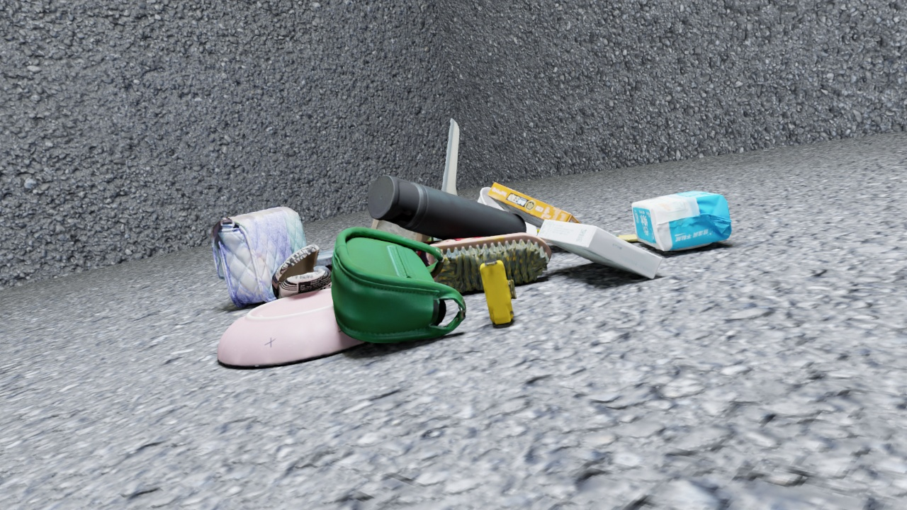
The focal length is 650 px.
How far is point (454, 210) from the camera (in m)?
0.881
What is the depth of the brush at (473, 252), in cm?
78.0
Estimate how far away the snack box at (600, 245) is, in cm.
73.8
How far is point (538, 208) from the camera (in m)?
0.959
